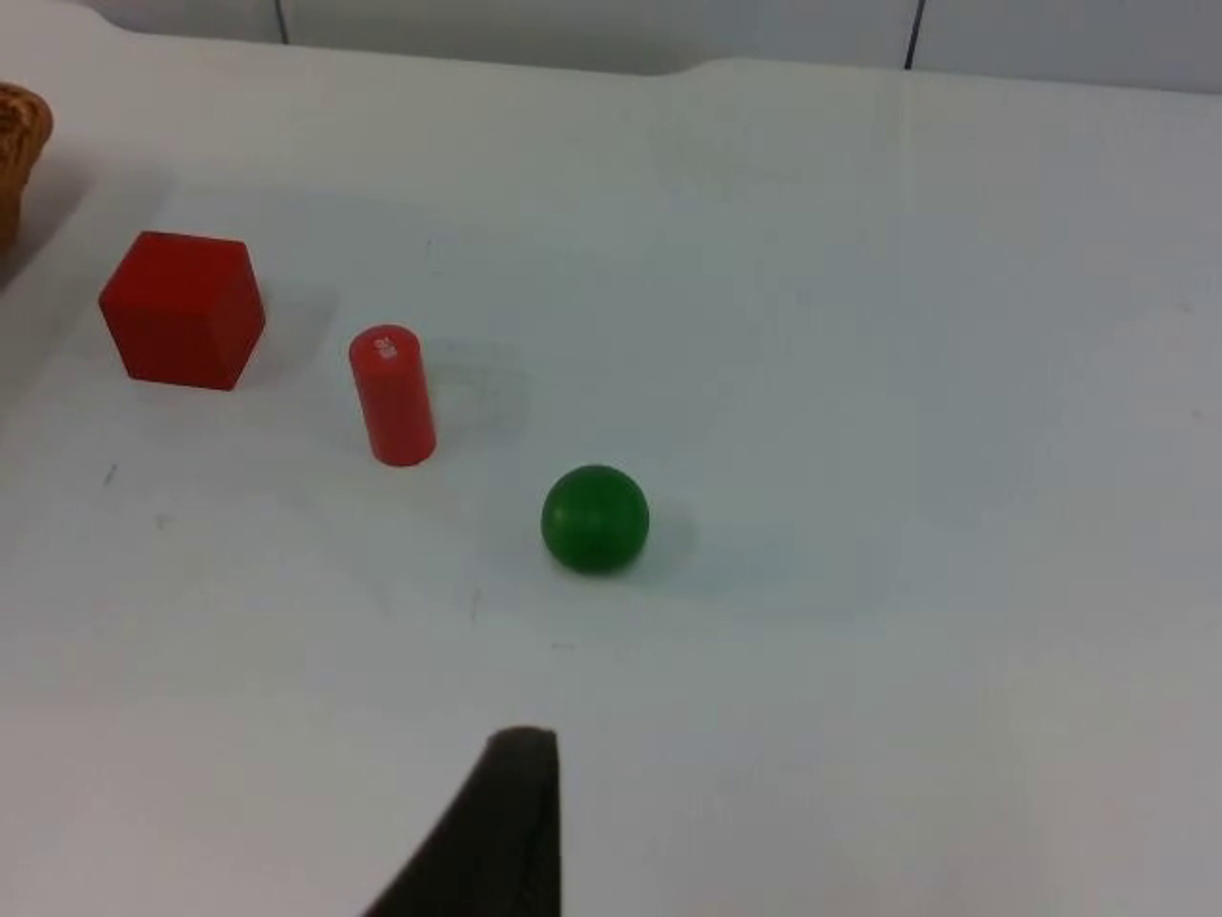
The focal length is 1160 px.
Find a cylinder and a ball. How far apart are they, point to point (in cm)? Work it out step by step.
Cylinder: at (392, 396), depth ≈ 47.7 cm
Ball: at (594, 518), depth ≈ 45.1 cm
Gap across the image ≈ 9.7 cm
Depth gap = 47.7 − 45.1 = 2.6 cm
Straight-line distance = √(gap across the image² + depth gap²) = √(9.7² + 2.6²) = 10.0 cm
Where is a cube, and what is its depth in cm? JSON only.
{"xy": [182, 312], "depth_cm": 50.4}
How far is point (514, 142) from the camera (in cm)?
67.0
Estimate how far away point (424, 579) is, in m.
0.47
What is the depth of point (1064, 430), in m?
0.53
